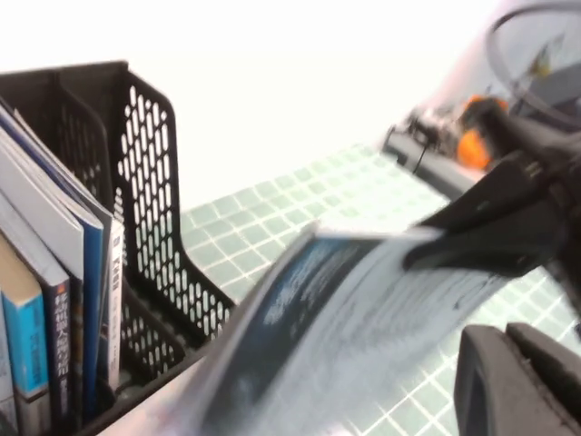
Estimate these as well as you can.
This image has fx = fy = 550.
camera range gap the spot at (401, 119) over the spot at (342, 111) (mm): 216
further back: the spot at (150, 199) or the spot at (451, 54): spot at (451, 54)
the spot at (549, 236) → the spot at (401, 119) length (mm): 1009
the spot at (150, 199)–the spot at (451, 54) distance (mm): 839
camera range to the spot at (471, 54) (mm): 1294
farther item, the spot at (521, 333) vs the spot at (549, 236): spot at (549, 236)
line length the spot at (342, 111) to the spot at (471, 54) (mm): 469
